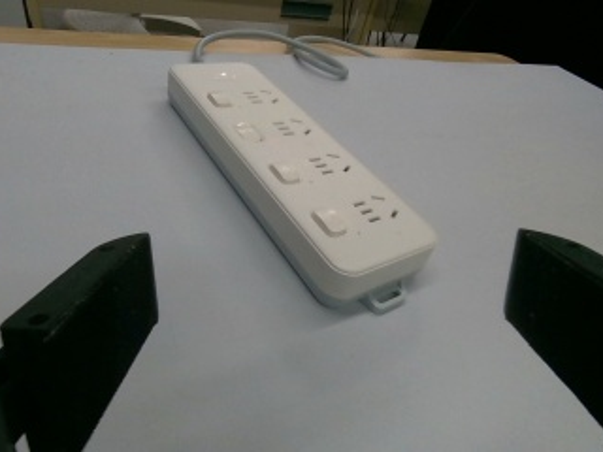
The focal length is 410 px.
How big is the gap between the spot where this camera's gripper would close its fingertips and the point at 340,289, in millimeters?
75

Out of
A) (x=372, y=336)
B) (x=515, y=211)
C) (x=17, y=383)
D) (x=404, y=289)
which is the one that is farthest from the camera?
(x=515, y=211)

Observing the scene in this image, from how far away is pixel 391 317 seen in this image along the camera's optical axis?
0.203 meters

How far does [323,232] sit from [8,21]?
1.373 meters

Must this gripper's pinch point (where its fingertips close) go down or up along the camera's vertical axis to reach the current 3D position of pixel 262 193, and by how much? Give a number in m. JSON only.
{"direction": "up", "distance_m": 0.025}

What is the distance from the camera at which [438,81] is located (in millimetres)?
486

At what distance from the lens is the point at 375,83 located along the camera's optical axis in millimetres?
435

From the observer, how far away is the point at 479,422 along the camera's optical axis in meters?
0.171

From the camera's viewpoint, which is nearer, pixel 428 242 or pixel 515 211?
pixel 428 242

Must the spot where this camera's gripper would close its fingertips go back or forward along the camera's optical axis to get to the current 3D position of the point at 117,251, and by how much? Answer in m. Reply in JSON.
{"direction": "back", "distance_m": 0.029}

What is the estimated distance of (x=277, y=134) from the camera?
253 mm

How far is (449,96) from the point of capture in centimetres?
45.5

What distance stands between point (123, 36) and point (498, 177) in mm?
403

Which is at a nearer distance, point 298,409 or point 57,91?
point 298,409

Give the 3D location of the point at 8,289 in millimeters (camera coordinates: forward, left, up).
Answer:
(166, 123, -26)

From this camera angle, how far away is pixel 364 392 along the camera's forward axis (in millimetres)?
169

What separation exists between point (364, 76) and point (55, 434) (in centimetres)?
44.5

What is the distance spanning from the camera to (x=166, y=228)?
213mm

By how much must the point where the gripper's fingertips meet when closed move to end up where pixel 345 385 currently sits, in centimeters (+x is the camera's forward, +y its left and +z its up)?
(5.6, -1.2, -5.8)

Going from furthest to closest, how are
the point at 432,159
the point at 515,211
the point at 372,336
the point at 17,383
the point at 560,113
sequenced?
the point at 560,113 > the point at 432,159 > the point at 515,211 > the point at 372,336 > the point at 17,383

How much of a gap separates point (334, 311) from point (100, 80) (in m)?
0.259

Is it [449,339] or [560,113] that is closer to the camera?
[449,339]

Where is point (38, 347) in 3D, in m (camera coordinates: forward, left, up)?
(0.060, 0.040, -0.018)

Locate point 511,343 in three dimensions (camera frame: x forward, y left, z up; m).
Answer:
(0.207, -0.105, -0.059)

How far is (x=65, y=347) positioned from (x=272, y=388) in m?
0.110

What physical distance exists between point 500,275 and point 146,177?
0.218m

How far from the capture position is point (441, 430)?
0.540 feet
